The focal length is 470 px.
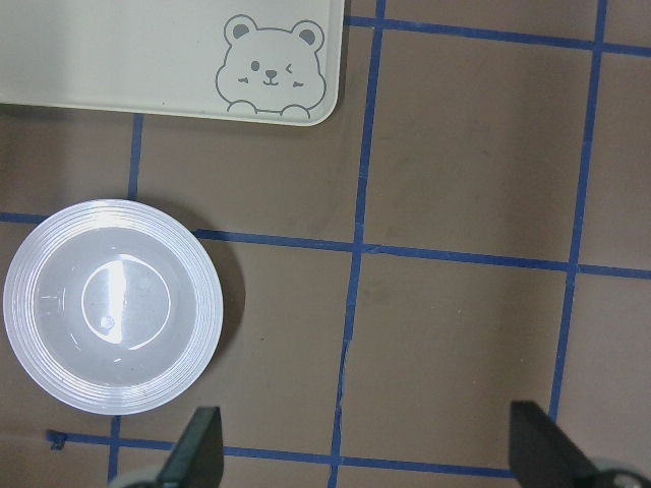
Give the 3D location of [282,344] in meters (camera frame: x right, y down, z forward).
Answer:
(-0.050, 0.110, 0.518)

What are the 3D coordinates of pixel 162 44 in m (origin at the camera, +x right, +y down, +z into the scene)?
(-0.173, -0.209, 0.494)

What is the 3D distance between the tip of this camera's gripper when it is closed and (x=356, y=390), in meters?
0.38

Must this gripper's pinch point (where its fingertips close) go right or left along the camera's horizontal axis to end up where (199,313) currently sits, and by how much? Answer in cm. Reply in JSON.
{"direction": "left", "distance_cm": 14.3}

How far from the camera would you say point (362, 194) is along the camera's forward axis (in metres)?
0.51

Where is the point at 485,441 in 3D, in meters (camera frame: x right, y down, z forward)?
(0.177, 0.222, 0.529)

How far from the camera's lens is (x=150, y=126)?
50.1 cm

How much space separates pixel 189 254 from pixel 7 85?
0.868 feet

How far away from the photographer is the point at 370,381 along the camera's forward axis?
52.3 cm

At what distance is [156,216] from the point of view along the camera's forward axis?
1.557 feet

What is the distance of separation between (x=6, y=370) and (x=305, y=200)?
37.8 cm

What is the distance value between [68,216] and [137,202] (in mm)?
67

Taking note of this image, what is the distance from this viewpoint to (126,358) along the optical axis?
0.50 metres

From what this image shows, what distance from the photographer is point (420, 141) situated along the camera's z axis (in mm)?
507

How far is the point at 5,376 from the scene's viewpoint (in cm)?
51.8

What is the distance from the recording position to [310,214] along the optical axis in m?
0.51

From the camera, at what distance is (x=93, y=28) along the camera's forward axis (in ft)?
1.61

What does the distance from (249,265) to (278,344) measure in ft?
0.30

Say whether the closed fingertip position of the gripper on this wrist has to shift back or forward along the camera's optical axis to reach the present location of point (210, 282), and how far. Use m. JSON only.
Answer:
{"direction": "forward", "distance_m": 0.320}

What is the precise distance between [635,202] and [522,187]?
4.97 inches

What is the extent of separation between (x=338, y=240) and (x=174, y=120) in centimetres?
21.5

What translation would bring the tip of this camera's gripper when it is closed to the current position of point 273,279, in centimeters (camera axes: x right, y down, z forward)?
(-7.1, -2.0, 35.3)
